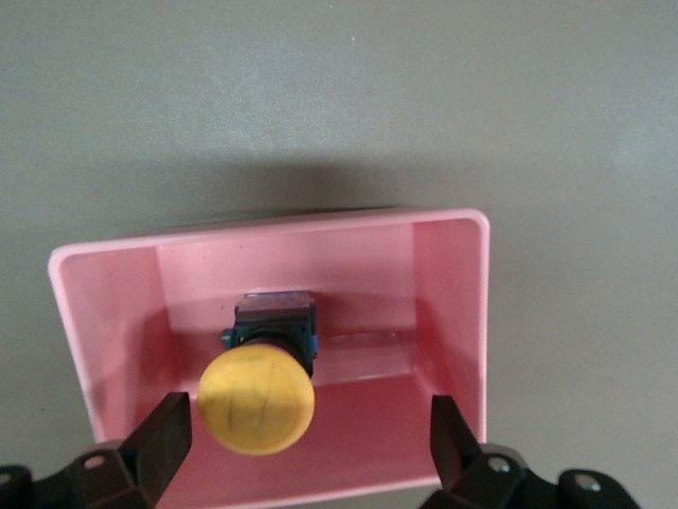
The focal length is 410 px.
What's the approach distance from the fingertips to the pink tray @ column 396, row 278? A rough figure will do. Roughly 0.06 meters
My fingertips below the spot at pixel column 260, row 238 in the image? Yes
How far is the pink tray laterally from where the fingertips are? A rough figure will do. Right 0.04 meters
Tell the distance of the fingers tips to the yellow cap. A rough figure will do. Roughly 0.04 meters
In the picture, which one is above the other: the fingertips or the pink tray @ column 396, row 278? The pink tray @ column 396, row 278
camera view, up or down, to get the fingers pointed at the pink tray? Up
